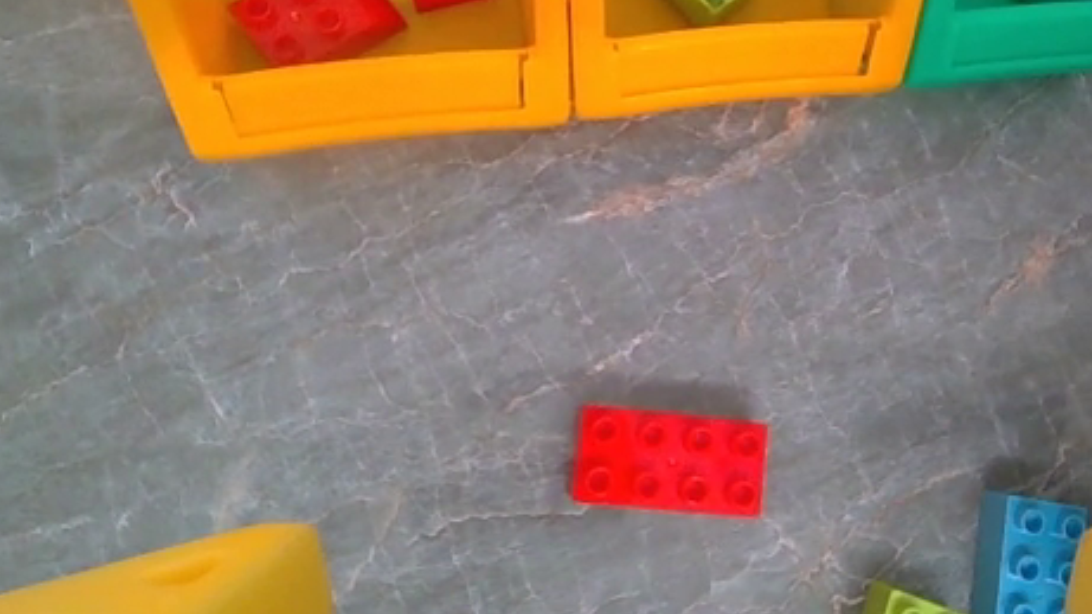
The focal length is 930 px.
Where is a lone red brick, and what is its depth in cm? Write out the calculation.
Location: (669, 458)
Opposite edges: (573, 454), (765, 470)
Apparent size = sqrt((765 - 573)^2 + (470 - 454)^2) = 193 px
Physical size ≈ 6.5 cm
Distance from the camera = focal length * physical size / apparent size = 930 * 6.5 / 193 = 31.3 cm
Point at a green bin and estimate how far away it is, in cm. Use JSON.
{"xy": [1050, 34], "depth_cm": 34.2}
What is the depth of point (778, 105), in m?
0.36
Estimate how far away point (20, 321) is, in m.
0.30
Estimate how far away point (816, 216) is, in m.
0.36
